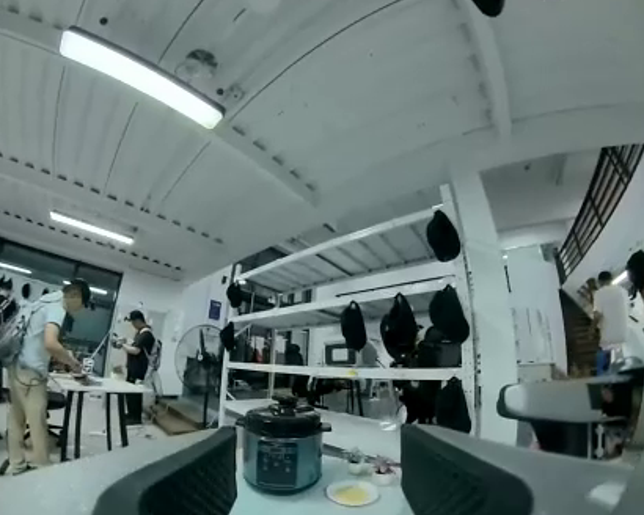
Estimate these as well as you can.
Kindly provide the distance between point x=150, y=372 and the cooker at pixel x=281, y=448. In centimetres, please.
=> approx. 353.9 centimetres
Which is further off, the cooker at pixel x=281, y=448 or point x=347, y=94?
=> point x=347, y=94
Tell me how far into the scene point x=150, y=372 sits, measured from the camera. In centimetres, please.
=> approx. 277.9 centimetres
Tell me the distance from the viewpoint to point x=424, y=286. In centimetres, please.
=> approx. 112.1 centimetres
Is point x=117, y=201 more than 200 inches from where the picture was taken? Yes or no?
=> no
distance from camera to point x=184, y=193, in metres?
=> approx. 2.755 metres
